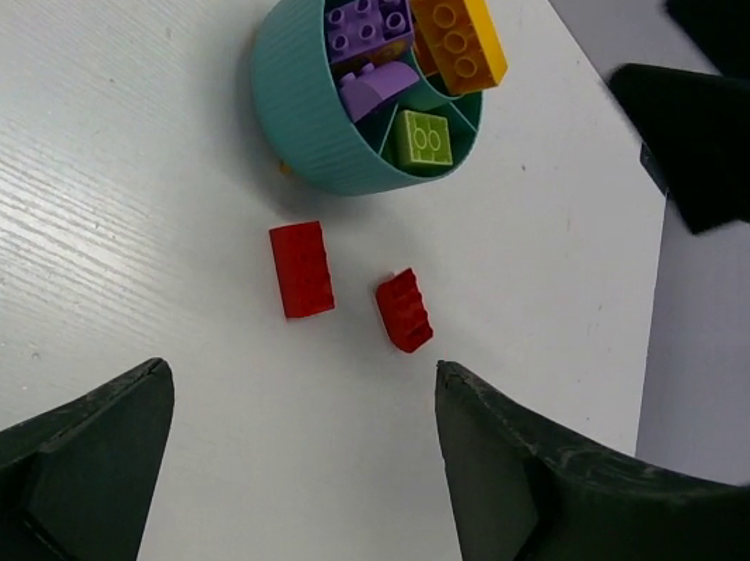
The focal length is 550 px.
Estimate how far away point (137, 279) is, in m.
0.33
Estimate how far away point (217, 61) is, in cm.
36.2
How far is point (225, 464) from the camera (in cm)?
35.9
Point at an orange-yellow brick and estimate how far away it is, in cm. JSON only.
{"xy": [449, 6], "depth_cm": 29.2}
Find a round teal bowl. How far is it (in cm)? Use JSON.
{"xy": [339, 156], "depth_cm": 33.5}
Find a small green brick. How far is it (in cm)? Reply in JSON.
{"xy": [421, 132], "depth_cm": 35.1}
